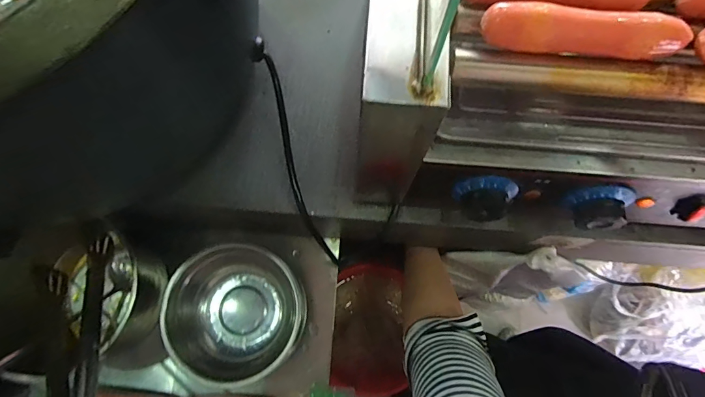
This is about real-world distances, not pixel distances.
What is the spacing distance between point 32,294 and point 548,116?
0.614m

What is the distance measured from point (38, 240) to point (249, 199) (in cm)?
29.5

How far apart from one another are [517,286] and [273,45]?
1.771 feet

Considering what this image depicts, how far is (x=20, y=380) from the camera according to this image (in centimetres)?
41.0

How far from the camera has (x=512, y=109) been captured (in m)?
0.341

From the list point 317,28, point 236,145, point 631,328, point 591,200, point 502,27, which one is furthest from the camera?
point 631,328

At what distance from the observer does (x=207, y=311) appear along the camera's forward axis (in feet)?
1.571

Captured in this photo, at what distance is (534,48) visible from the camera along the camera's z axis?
260 mm

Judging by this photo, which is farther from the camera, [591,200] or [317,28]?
[317,28]

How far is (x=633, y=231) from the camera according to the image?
0.422 meters

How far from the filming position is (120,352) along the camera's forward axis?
47.0 centimetres

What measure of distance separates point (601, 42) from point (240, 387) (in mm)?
521

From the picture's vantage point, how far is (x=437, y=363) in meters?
0.349

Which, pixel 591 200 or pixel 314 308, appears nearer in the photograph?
pixel 591 200

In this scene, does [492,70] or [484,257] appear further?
[484,257]

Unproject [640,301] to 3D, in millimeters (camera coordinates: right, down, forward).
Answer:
(803, 288, 1069)

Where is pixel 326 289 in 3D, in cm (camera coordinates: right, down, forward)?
(-3.6, 12.5, 52.4)

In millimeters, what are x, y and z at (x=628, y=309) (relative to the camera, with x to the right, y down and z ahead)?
(780, 316, 1083)

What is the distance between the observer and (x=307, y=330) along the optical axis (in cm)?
50.6

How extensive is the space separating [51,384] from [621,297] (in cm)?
129.4

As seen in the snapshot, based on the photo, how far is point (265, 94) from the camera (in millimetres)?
456

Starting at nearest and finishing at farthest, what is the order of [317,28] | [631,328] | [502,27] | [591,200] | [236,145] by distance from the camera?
[502,27], [591,200], [236,145], [317,28], [631,328]

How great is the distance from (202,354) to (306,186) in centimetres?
23.9
